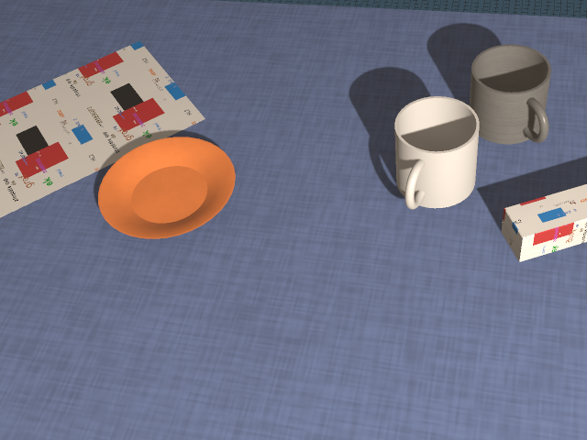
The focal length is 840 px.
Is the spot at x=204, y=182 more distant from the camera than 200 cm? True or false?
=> False.
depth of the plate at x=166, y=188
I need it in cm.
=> 100.7
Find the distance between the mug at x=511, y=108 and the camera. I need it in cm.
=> 95.4
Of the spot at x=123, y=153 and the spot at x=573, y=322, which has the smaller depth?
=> spot at x=573, y=322
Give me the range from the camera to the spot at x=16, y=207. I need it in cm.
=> 102.0
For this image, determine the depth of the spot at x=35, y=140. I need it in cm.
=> 109.7
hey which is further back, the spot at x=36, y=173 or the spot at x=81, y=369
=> spot at x=36, y=173
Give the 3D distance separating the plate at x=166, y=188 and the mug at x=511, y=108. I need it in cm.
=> 41.2
